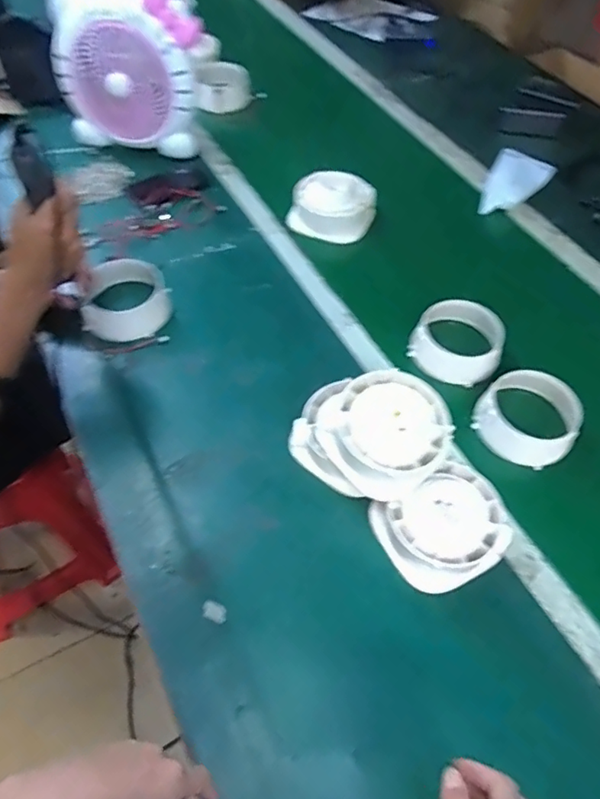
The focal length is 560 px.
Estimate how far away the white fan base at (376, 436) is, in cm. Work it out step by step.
Opposite edges: (341, 472), (433, 388)
Physical span ≈ 14.6 cm
Span in pixels = sqrt((433 - 341)^2 + (472 - 388)^2) = 125 px
Distance from the camera = focal length * physical span / span in pixels = 560 * 14.6 / 125 = 65.4 cm
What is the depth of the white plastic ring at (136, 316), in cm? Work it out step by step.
Opposite edges: (80, 308), (172, 307)
Physical span ≈ 13.9 cm
Span in pixels = sqrt((172 - 80)^2 + (308 - 307)^2) = 92 px
Distance from the camera = focal length * physical span / span in pixels = 560 * 13.9 / 92 = 84.6 cm
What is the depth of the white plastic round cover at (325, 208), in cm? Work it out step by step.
Opposite edges: (287, 213), (376, 213)
Physical span ≈ 15.7 cm
Span in pixels = 376 - 287 = 89 px
Distance from the camera = focal length * physical span / span in pixels = 560 * 15.7 / 89 = 98.8 cm
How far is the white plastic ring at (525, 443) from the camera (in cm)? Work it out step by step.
Opposite edges: (471, 419), (583, 419)
Physical span ≈ 14.7 cm
Span in pixels = 583 - 471 = 112 px
Distance from the camera = focal length * physical span / span in pixels = 560 * 14.7 / 112 = 73.5 cm
